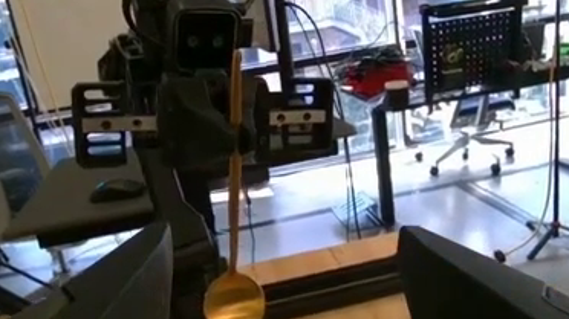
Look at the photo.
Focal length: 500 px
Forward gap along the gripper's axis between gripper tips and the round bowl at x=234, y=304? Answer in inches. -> Close to 6.3 in.
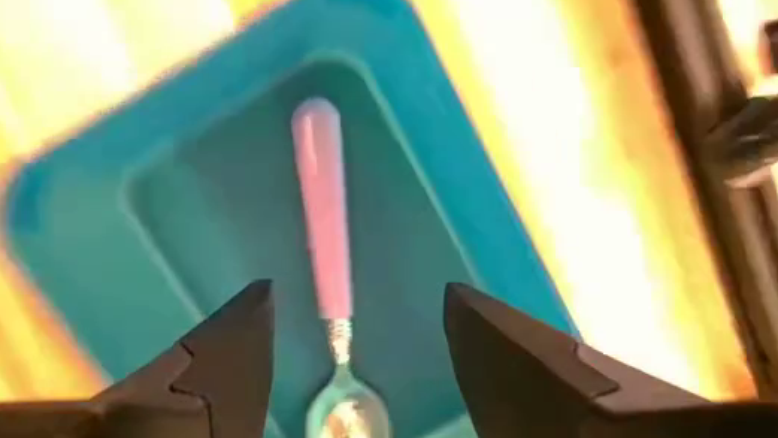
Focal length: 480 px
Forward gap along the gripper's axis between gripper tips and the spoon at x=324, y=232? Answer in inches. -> Close to 3.4 in.
